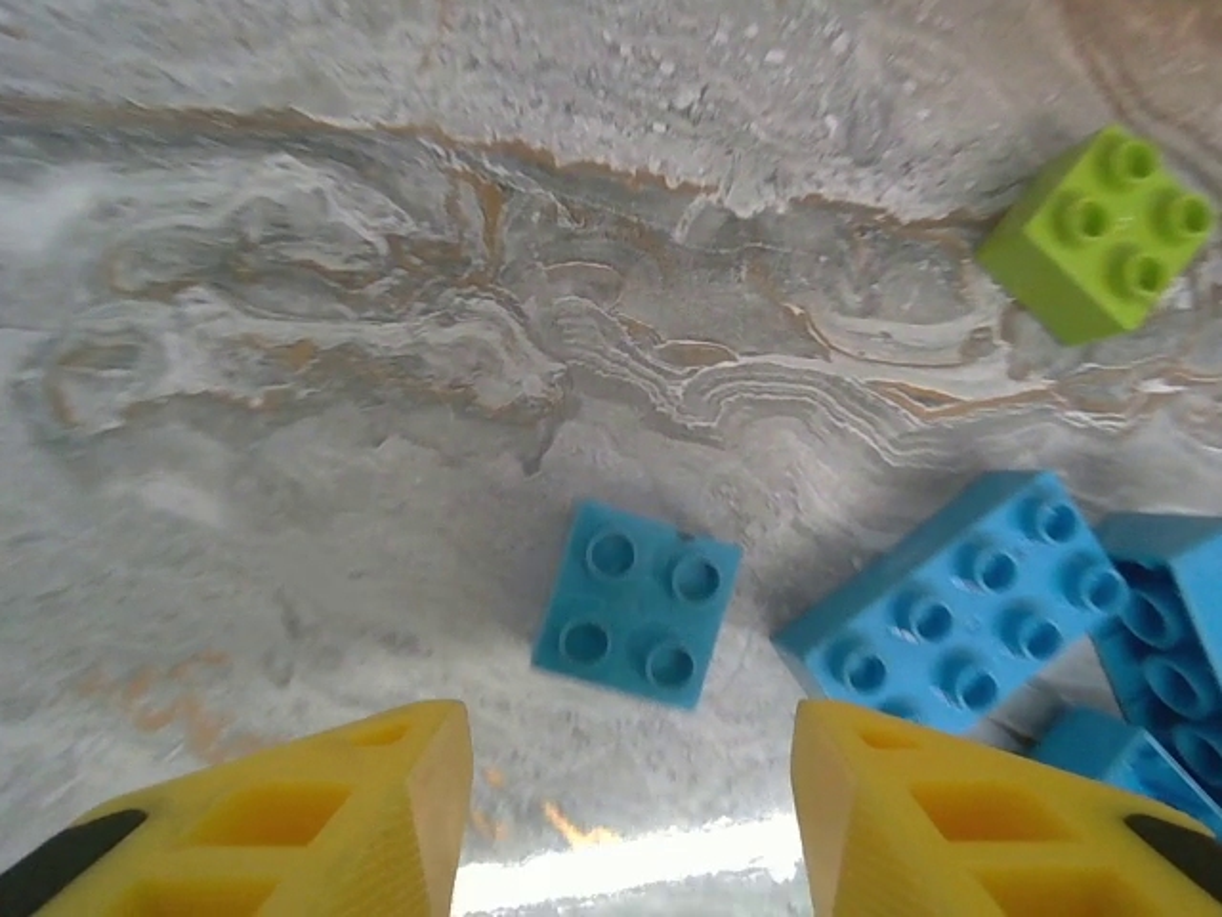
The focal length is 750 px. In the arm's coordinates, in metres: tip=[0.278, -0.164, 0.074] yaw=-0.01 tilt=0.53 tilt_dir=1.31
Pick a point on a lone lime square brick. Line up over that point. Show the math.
Lone lime square brick: pixel (1102, 234)
Where the gripper would land: (597, 671)
Offset right in the image ≈ 0.101 m
Offset up in the image ≈ 0.083 m
Image right, in the arm's axes = (cos(yaw), sin(yaw)) = (cos(-0.01), sin(-0.01)) = (1.000, -0.010)
Image up, in the arm's axes = (-sin(yaw), cos(yaw)) = (0.010, 1.000)
Move = offset right × image right + offset up × image up = 0.101 × (1.000, -0.010) + 0.083 × (0.010, 1.000) = (0.102, 0.082) m
Target = tip + move = (0.278, -0.164) + (0.102, 0.082) = (0.380, -0.082) m
Length of the move = √(0.102² + 0.082²) = 0.131 m
Lined up before the move (within 0.02 m)? 0.131 ≥ 0.02, so no
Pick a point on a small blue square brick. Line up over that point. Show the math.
Small blue square brick: pixel (634, 602)
Where the gripper would land: (597, 671)
Offset right in the image ≈ 0.007 m
Offset up in the image ≈ 0.012 m
Image right, in the arm's axes = (cos(yaw), sin(yaw)) = (cos(-0.01), sin(-0.01)) = (1.000, -0.010)
Image up, in the arm's axes = (-sin(yaw), cos(yaw)) = (0.010, 1.000)
Move = offset right × image right + offset up × image up = 0.007 × (1.000, -0.010) + 0.012 × (0.010, 1.000) = (0.007, 0.012) m
Target = tip + move = (0.278, -0.164) + (0.007, 0.012) = (0.285, -0.152) m
Length of the move = √(0.007² + 0.012²) = 0.014 m
Lined up before the move (within 0.02 m)? 0.014 < 0.02, so yes
